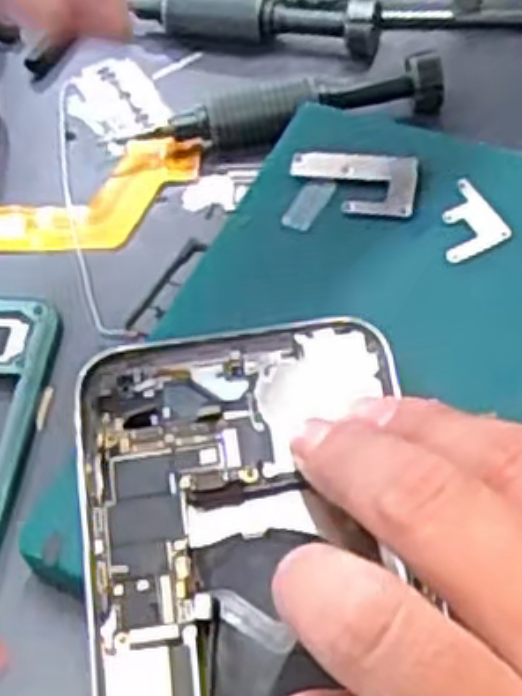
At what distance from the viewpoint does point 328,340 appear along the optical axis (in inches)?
11.27

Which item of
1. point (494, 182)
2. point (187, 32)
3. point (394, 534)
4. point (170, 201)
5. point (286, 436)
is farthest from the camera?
point (187, 32)

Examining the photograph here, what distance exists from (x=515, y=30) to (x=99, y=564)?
235 millimetres

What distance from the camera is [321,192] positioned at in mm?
326

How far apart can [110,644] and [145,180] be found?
16.4 centimetres

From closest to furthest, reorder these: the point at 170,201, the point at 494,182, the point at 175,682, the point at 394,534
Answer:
the point at 394,534, the point at 175,682, the point at 494,182, the point at 170,201

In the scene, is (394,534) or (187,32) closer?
(394,534)

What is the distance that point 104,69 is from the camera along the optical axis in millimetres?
396

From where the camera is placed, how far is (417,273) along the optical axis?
0.307 metres

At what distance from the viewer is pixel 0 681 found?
262mm

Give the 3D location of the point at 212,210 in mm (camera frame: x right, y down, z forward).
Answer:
(-15, -42, 353)

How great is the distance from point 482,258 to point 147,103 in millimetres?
136

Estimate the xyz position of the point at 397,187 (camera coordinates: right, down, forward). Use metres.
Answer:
(0.038, -0.044, 0.323)

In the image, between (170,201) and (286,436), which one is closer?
(286,436)

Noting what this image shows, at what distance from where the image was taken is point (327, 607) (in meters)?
0.191

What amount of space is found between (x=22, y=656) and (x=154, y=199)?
154mm

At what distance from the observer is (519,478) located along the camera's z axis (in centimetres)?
21.6

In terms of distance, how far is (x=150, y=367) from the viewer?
288 mm

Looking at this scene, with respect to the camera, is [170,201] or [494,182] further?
[170,201]

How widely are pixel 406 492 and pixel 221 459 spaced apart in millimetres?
70

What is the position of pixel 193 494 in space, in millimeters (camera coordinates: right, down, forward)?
(-16, 35, 265)

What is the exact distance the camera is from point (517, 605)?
19.2 cm
